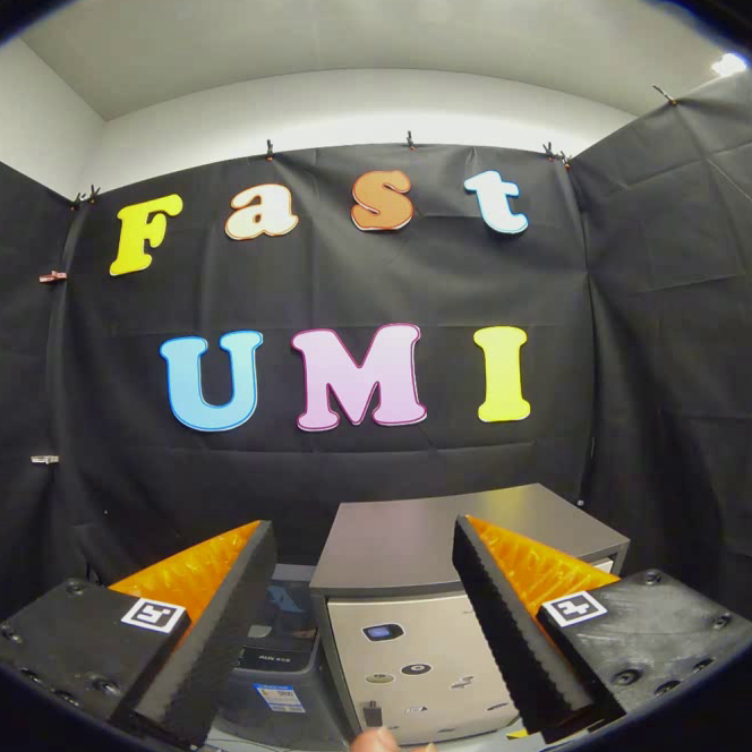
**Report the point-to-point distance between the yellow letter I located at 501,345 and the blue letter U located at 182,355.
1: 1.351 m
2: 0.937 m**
2

